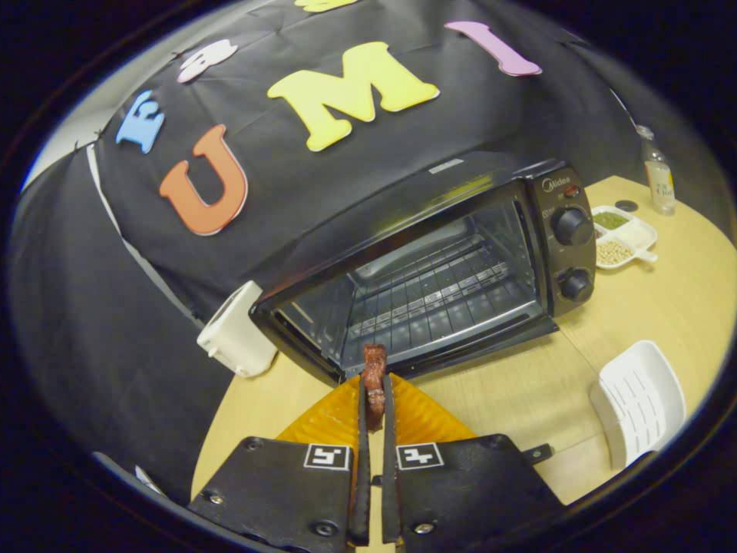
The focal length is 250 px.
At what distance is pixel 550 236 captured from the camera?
162mm

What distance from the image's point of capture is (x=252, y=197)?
543 mm

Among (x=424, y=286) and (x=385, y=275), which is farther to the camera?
(x=385, y=275)

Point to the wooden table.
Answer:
[646,315]

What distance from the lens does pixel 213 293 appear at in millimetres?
671

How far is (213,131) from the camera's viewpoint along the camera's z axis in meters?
0.44

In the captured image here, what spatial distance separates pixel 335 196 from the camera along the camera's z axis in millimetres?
544

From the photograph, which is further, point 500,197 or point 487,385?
point 487,385

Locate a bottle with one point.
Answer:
(659,177)

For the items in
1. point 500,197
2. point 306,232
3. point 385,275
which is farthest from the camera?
point 306,232

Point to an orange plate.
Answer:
[416,418]

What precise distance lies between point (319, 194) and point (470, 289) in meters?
0.42

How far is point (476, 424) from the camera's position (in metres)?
0.19

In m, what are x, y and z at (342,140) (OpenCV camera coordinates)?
(-0.061, -0.354, 0.477)

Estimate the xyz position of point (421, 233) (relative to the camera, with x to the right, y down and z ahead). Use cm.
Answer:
(3.8, -3.6, 17.4)

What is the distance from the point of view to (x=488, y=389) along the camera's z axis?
0.22 meters

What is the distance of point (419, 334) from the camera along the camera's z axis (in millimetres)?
287

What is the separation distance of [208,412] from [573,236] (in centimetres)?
97.0

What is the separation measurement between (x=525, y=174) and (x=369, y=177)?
1.405ft

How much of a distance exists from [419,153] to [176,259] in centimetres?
79.1
